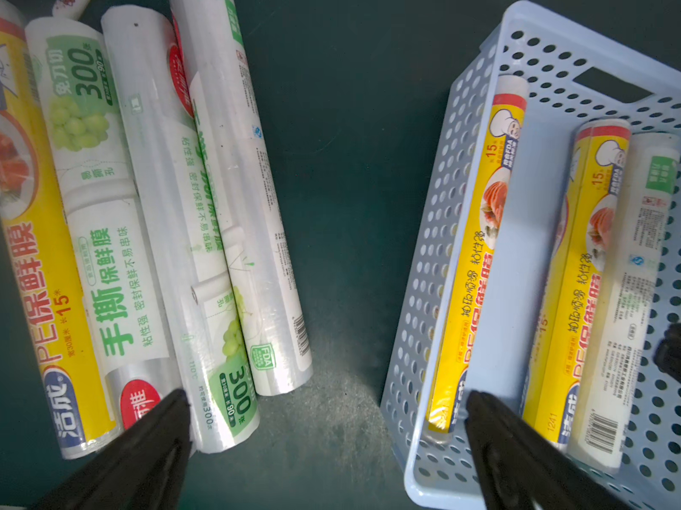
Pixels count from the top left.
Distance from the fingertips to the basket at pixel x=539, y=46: 28.7 centimeters.
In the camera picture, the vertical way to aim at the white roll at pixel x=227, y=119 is up.
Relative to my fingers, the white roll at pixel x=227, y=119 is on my left.
